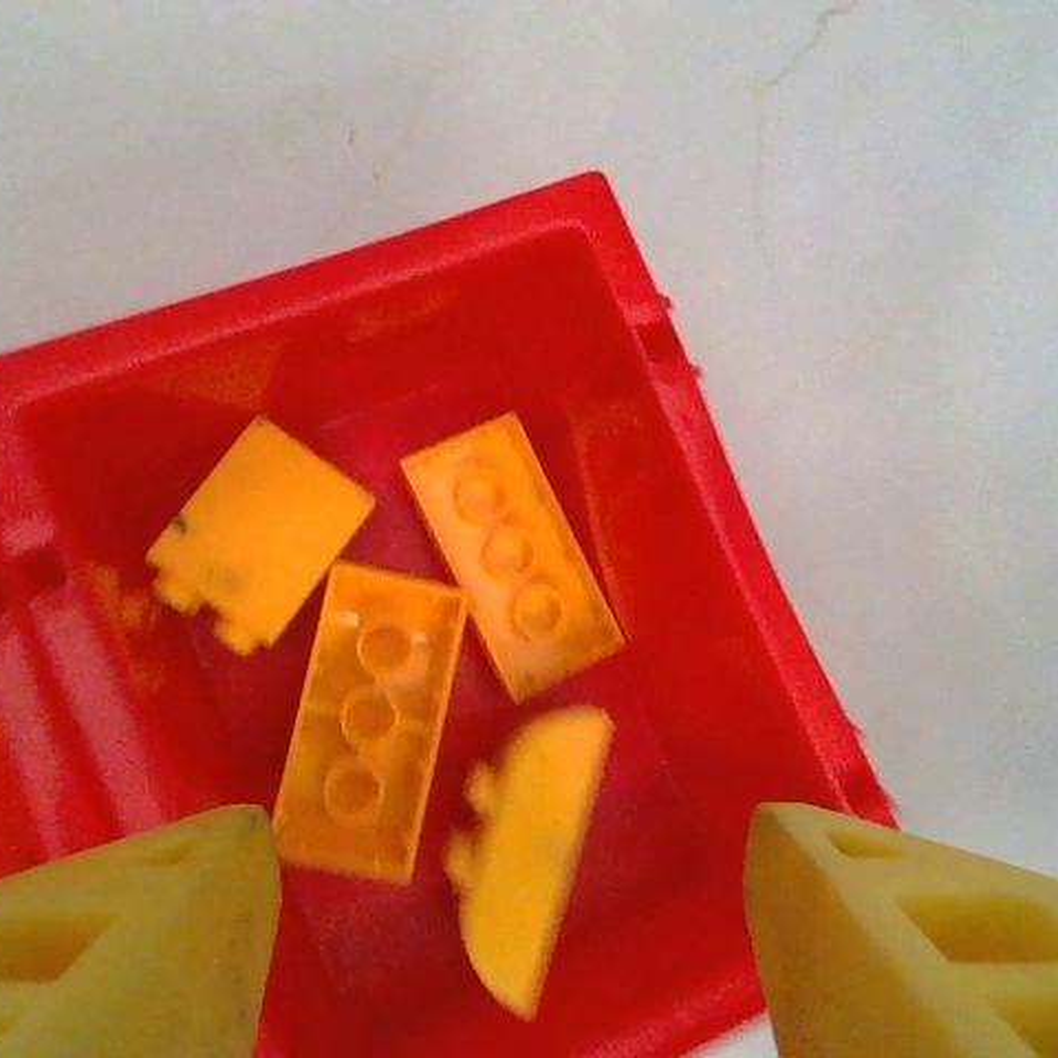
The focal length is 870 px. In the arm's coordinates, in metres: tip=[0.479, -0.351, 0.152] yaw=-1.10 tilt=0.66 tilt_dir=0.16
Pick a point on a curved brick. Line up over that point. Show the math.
Curved brick: at (530, 849)
Spot straight below the gripper: (408, 764)
Error right in the image ≈ 0.024 m
Error up in the image ≈ -0.018 m
Image right, in the arm's axes = (cos(yaw), sin(yaw)) = (cos(-1.10), sin(-1.10)) = (0.454, -0.891)
Image up, in the arm's axes = (-sin(yaw), cos(yaw)) = (0.891, 0.454)
Move = error right × image right + error up × image up = 0.024 × (0.454, -0.891) + (-0.018) × (0.891, 0.454) = (-0.005, -0.030) m
Target = tip + move = (0.479, -0.351) + (-0.005, -0.030) = (0.474, -0.381) m
Distance to move = √((-0.005)² + (-0.030)²) = 0.030 m
Lined up already (within 0.02 m)? 0.030 ≥ 0.02, so no
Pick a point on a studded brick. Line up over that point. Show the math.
Studded brick: at (369, 717)
Spot straight below the gripper: (408, 764)
Error right in the image ≈ -0.008 m
Error up in the image ≈ 0.010 m
Image right, in the arm's axes = (cos(yaw), sin(yaw)) = (cos(-1.10), sin(-1.10)) = (0.454, -0.891)
Image up, in the arm's axes = (-sin(yaw), cos(yaw)) = (0.891, 0.454)
Move = error right × image right + error up × image up = -0.008 × (0.454, -0.891) + 0.010 × (0.891, 0.454) = (0.005, 0.012) m
Target = tip + move = (0.479, -0.351) + (0.005, 0.012) = (0.484, -0.339) m
Distance to move = √(0.005² + 0.012²) = 0.013 m
Lined up already (within 0.02 m)? 0.013 < 0.02, so yes
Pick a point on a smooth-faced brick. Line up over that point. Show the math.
Smooth-faced brick: at (258, 530)
Spot straight below the gripper: (408, 764)
Error right in the image ≈ -0.033 m
Error up in the image ≈ 0.049 m
Image right, in the arm's axes = (cos(yaw), sin(yaw)) = (cos(-1.10), sin(-1.10)) = (0.454, -0.891)
Image up, in the arm's axes = (-sin(yaw), cos(yaw)) = (0.891, 0.454)
Move = error right × image right + error up × image up = -0.033 × (0.454, -0.891) + 0.049 × (0.891, 0.454) = (0.029, 0.052) m
Target = tip + move = (0.479, -0.351) + (0.029, 0.052) = (0.508, -0.299) m
Distance to move = √(0.029² + 0.052²) = 0.060 m
Lined up already (within 0.02 m)? 0.060 ≥ 0.02, so no
